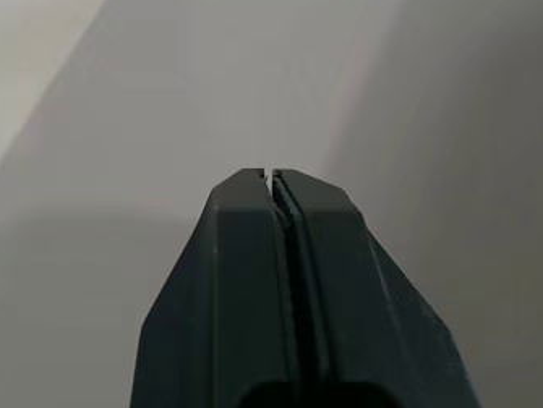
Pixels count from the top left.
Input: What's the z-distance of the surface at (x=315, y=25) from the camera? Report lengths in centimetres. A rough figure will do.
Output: It's roughly 20 cm from the lens.
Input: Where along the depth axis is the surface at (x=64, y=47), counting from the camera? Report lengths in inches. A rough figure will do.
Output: Its depth is about 9 in.
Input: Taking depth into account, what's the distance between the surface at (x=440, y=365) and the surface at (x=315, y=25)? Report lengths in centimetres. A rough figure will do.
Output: They're about 15 cm apart.
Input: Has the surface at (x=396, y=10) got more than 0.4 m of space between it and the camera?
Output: no
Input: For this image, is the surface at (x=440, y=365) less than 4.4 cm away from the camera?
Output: no
